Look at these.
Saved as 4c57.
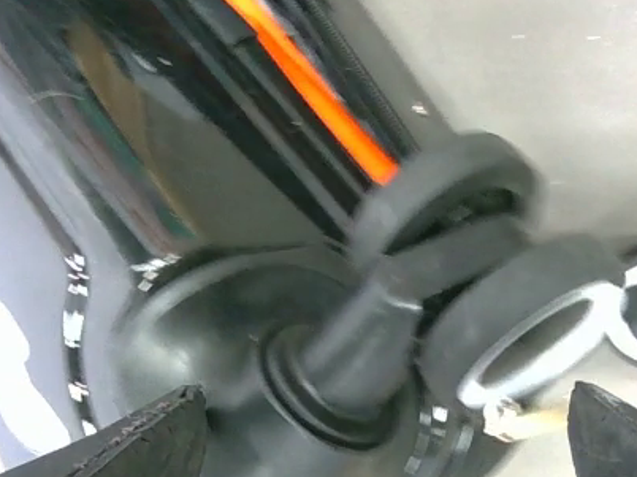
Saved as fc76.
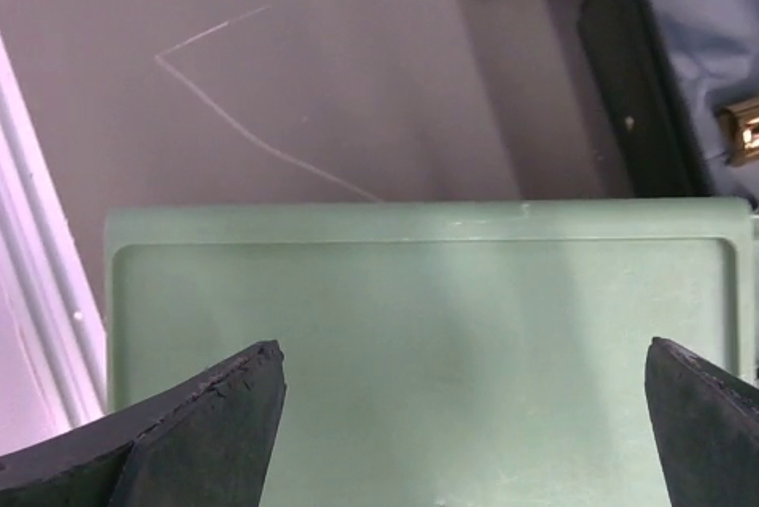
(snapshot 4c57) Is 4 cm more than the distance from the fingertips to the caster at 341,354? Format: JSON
{"answer": true}
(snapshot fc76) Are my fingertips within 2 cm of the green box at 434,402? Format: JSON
{"answer": false}
